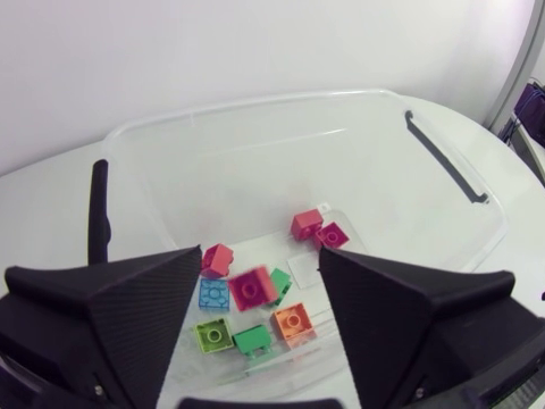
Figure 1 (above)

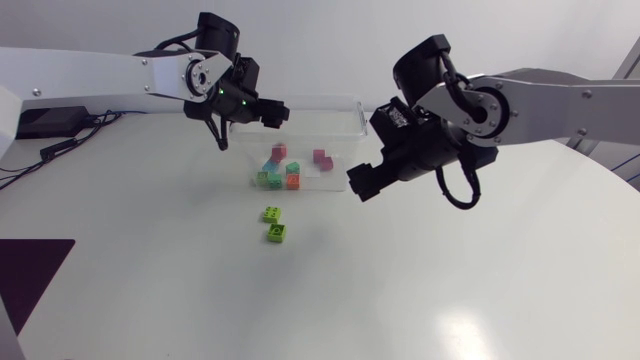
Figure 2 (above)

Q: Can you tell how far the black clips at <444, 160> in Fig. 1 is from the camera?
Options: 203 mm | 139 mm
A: 203 mm
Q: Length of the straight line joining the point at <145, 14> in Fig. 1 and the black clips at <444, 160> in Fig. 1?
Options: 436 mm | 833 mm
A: 436 mm
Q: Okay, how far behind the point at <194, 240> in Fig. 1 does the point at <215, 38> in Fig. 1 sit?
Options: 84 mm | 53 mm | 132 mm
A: 84 mm
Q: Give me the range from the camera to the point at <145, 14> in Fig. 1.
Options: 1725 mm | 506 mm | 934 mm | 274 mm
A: 274 mm
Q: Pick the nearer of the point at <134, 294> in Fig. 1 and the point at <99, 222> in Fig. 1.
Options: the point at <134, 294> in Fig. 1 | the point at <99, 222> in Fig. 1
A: the point at <134, 294> in Fig. 1
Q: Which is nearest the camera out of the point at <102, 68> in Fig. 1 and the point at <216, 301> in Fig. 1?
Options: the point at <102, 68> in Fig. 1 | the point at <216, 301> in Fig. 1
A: the point at <216, 301> in Fig. 1
